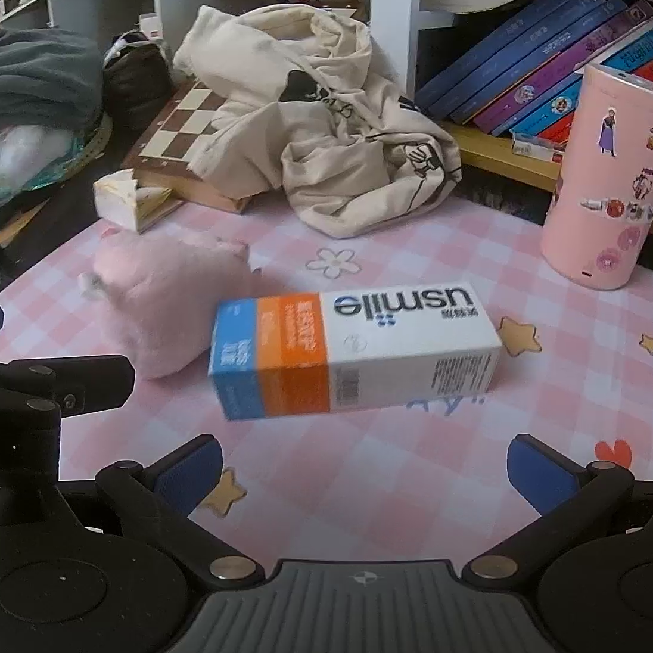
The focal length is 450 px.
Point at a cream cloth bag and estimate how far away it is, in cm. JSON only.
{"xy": [330, 126], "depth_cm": 34.7}
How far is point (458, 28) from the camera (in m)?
0.39
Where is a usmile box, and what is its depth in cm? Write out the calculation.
Location: (357, 347)
Edge pixels: (209, 362), (499, 338)
Size in pixels = sqrt((499 - 209)^2 + (362 - 338)^2) = 291 px
Actual size: about 14.6 cm
Depth = focal length * actual size / size in pixels = 450 * 14.6 / 291 = 22.6 cm
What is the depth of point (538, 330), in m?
0.28
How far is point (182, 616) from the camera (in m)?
0.04
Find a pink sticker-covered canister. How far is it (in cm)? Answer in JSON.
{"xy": [613, 186], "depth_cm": 26.0}
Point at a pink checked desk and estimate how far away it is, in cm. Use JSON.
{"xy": [378, 472], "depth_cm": 21.2}
